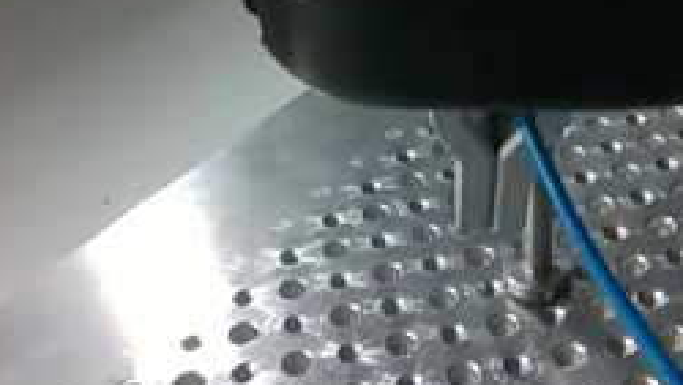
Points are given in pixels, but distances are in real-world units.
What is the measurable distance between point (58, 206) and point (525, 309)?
1323mm

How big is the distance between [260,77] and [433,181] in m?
1.479

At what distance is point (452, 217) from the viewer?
0.861 feet

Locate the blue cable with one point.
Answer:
(618, 304)

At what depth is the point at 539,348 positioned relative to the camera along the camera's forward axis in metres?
0.217

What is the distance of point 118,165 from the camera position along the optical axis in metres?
1.524

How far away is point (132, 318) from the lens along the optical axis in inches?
9.76

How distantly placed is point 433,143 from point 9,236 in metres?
1.247

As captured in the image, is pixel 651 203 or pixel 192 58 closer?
pixel 651 203

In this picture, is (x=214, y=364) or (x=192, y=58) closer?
(x=214, y=364)

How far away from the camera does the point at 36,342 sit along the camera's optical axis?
246 millimetres

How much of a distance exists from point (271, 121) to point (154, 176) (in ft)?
3.947

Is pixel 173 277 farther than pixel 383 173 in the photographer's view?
No

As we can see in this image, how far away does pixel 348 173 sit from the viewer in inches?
11.35

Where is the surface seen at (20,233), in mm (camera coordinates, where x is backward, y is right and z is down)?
(-1406, -513, 64)

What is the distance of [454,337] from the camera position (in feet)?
0.744

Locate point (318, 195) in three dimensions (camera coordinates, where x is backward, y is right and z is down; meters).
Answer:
(-0.281, -0.008, 0.001)

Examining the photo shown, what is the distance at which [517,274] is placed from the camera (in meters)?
0.233
